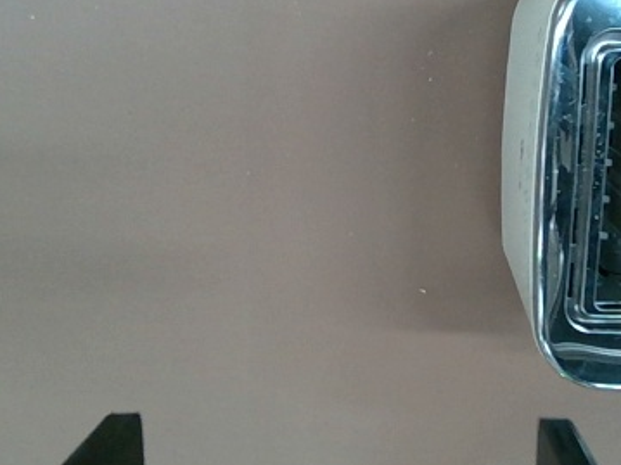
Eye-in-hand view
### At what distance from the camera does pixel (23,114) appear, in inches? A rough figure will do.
Approximately 22 inches.

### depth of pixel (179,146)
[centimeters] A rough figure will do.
Approximately 56 centimeters.

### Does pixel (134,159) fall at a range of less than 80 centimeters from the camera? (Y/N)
Y.

